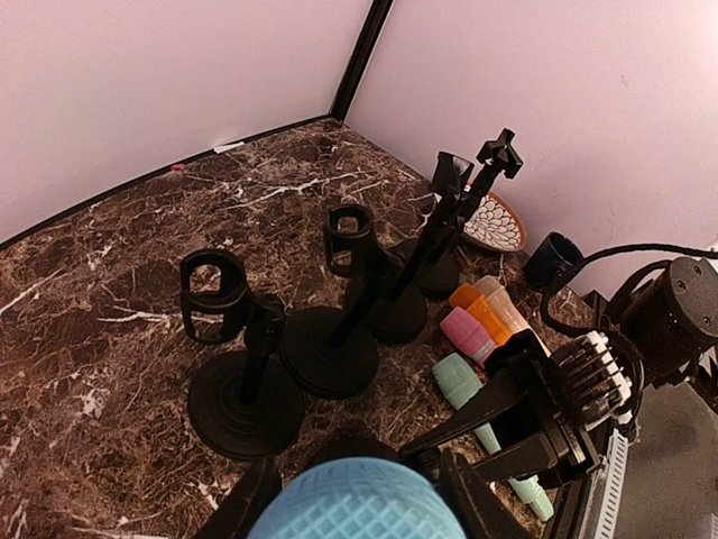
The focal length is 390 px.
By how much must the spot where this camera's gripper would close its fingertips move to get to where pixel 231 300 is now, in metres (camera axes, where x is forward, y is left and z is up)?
(0.097, 0.062, 0.039)

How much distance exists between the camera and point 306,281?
480 mm

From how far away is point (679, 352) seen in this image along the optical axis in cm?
16.4

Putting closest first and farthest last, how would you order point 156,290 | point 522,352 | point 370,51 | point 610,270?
point 522,352 < point 156,290 < point 610,270 < point 370,51

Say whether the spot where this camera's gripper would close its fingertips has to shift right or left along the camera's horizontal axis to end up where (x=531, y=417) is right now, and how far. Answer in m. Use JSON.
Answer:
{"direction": "right", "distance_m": 0.102}

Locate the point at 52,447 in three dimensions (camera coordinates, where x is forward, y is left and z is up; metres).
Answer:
(0.245, 0.264, -0.156)

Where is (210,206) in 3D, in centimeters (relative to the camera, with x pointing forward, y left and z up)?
(51.0, 19.5, 9.1)

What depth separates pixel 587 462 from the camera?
0.175m

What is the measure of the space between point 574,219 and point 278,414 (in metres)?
0.683

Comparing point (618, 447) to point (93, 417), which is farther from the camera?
point (618, 447)

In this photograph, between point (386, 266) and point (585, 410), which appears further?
point (386, 266)

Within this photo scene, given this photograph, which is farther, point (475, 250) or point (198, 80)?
point (475, 250)

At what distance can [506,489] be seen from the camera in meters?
0.366

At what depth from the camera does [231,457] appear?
0.998 ft

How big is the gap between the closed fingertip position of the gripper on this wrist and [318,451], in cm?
27.5

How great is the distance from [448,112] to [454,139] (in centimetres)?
6.0

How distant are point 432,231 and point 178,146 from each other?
42.6 centimetres

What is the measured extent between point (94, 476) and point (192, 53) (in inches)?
20.64

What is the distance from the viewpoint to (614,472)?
419mm

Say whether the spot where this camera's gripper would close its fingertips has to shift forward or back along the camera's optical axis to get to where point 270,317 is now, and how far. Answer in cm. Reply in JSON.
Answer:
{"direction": "forward", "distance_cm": 13.6}

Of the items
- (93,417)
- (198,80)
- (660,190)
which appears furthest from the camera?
(660,190)

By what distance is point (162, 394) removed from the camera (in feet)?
1.058

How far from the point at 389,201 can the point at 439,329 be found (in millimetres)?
262

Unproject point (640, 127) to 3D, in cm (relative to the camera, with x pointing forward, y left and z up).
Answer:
(53.5, -53.5, 26.4)

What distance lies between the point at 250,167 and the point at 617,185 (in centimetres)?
68.1

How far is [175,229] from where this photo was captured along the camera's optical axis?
18.15 inches

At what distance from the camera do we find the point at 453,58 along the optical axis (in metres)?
0.688
